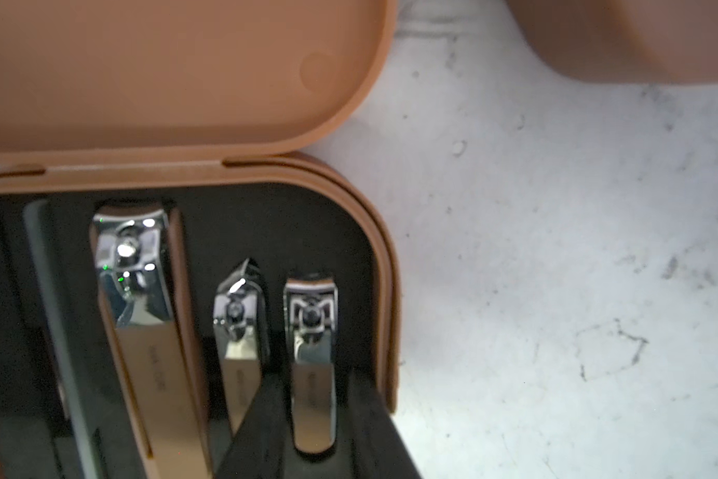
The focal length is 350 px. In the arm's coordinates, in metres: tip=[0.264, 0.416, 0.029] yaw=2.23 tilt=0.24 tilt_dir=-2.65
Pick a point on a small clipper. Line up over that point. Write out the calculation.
Small clipper: at (310, 321)
Where the gripper would land: (315, 394)
Gap right in the picture ≈ -0.002 m
Gap up in the picture ≈ 0.024 m
Picture right, in the arm's axes = (cos(yaw), sin(yaw)) = (cos(2.23), sin(2.23)) = (-0.612, 0.790)
Picture up, in the arm's axes = (-sin(yaw), cos(yaw)) = (-0.790, -0.612)
Move = gap right × picture right + gap up × picture up = -0.002 × (-0.612, 0.790) + 0.024 × (-0.790, -0.612) = (-0.018, -0.016) m
New position = tip + move = (0.264, 0.416) + (-0.018, -0.016) = (0.246, 0.400) m
Distance to move = √((-0.018)² + (-0.016)²) = 0.024 m
Lined up to begin with (within 0.02 m)? 0.024 ≥ 0.02, so no
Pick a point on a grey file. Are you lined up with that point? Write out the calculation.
Grey file: at (58, 321)
Where the gripper would land: (315, 394)
Gap right in the picture ≈ -0.062 m
Gap up in the picture ≈ 0.025 m
Picture right, in the arm's axes = (cos(yaw), sin(yaw)) = (cos(2.23), sin(2.23)) = (-0.612, 0.790)
Picture up, in the arm's axes = (-sin(yaw), cos(yaw)) = (-0.790, -0.612)
Move = gap right × picture right + gap up × picture up = -0.062 × (-0.612, 0.790) + 0.025 × (-0.790, -0.612) = (0.018, -0.064) m
New position = tip + move = (0.264, 0.416) + (0.018, -0.064) = (0.282, 0.352) m
Distance to move = √(0.018² + (-0.064)²) = 0.066 m
Lined up (within 0.02 m)? 0.066 ≥ 0.02, so no
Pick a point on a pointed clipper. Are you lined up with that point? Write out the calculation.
Pointed clipper: at (240, 321)
Where the gripper would land: (315, 394)
Gap right in the picture ≈ -0.018 m
Gap up in the picture ≈ 0.024 m
Picture right, in the arm's axes = (cos(yaw), sin(yaw)) = (cos(2.23), sin(2.23)) = (-0.612, 0.790)
Picture up, in the arm's axes = (-sin(yaw), cos(yaw)) = (-0.790, -0.612)
Move = gap right × picture right + gap up × picture up = -0.018 × (-0.612, 0.790) + 0.024 × (-0.790, -0.612) = (-0.008, -0.029) m
New position = tip + move = (0.264, 0.416) + (-0.008, -0.029) = (0.256, 0.387) m
Distance to move = √((-0.008)² + (-0.029)²) = 0.030 m
Lined up (within 0.02 m)? 0.030 ≥ 0.02, so no
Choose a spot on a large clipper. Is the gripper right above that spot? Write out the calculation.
Large clipper: at (149, 347)
Where the gripper would land: (315, 394)
Gap right in the picture ≈ -0.039 m
Gap up in the picture ≈ 0.020 m
Picture right, in the arm's axes = (cos(yaw), sin(yaw)) = (cos(2.23), sin(2.23)) = (-0.612, 0.790)
Picture up, in the arm's axes = (-sin(yaw), cos(yaw)) = (-0.790, -0.612)
Move = gap right × picture right + gap up × picture up = -0.039 × (-0.612, 0.790) + 0.020 × (-0.790, -0.612) = (0.008, -0.043) m
New position = tip + move = (0.264, 0.416) + (0.008, -0.043) = (0.272, 0.373) m
Distance to move = √(0.008² + (-0.043)²) = 0.044 m
Lined up (within 0.02 m)? 0.044 ≥ 0.02, so no
